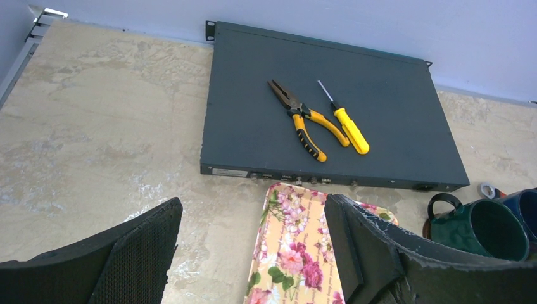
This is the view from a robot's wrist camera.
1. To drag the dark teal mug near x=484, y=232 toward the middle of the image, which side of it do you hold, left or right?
Left.
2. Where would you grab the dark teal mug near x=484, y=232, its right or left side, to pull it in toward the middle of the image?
Left.
